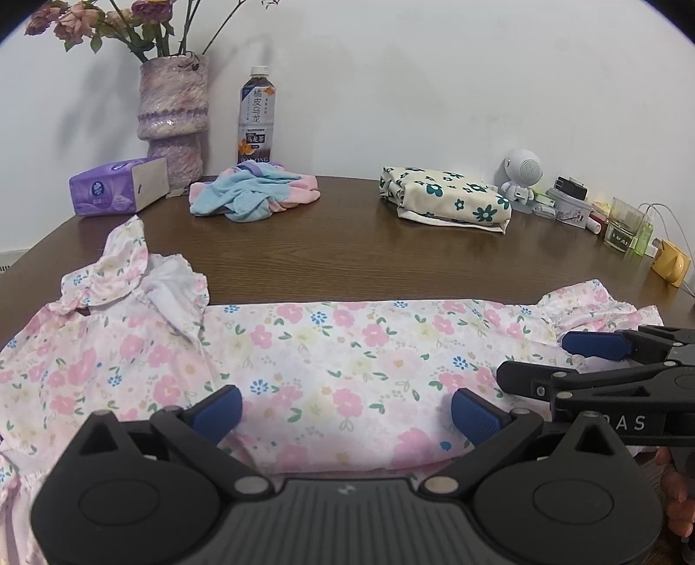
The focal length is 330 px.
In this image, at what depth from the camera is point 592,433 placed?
0.070 m

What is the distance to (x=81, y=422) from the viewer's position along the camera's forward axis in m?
0.116

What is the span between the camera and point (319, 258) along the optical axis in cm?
28.9

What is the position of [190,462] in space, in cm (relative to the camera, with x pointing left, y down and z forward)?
(3.9, 3.6, 6.6)

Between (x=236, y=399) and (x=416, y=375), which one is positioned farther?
(x=416, y=375)

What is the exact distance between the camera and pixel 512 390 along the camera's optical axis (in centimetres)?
15.7

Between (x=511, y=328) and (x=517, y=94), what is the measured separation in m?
0.590

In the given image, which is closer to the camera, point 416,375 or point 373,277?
point 416,375

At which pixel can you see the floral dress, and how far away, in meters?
(329, 347), 0.183 meters

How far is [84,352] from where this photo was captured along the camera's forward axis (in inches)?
6.15

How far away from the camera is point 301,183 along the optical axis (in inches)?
16.88

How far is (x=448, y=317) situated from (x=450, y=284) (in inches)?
2.94

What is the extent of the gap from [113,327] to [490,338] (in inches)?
9.81

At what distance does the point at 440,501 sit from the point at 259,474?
0.130 ft

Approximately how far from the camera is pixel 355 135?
1.797 feet

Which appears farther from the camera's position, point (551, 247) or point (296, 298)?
point (551, 247)

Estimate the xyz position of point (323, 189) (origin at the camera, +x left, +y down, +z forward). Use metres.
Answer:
(0.039, -0.201, 0.485)

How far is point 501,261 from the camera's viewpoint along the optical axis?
1.097 feet
